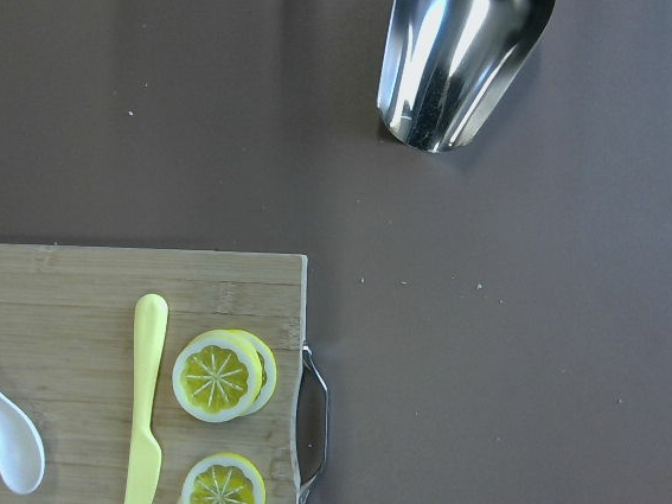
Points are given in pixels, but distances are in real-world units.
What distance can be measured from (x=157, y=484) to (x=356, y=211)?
0.234 metres

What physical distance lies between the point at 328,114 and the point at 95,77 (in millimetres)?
174

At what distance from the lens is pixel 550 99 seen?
0.370 metres

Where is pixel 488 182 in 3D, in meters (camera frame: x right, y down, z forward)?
(0.105, -0.048, 0.375)

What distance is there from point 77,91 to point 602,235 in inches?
15.20

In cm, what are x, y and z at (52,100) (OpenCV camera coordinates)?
(-20.8, -11.2, 40.6)

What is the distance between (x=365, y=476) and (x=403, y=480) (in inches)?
1.05

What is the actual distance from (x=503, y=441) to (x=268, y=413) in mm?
163

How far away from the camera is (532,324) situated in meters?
0.373

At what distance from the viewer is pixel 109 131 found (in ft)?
1.318

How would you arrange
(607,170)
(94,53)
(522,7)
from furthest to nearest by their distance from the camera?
(94,53), (607,170), (522,7)

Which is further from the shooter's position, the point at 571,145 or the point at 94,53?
the point at 94,53

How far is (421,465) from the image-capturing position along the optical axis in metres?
0.382

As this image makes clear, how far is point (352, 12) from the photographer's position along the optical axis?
38.2 centimetres

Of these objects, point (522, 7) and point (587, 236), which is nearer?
point (522, 7)

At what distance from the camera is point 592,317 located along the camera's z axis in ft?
1.211

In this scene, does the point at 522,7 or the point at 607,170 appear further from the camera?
the point at 607,170

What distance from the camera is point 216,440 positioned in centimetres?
37.9

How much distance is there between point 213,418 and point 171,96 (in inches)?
8.95

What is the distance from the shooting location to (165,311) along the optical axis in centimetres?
37.7

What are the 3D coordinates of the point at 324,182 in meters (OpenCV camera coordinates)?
(-0.008, -0.049, 0.386)

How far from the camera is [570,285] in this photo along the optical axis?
0.370m

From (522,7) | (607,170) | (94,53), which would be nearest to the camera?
(522,7)
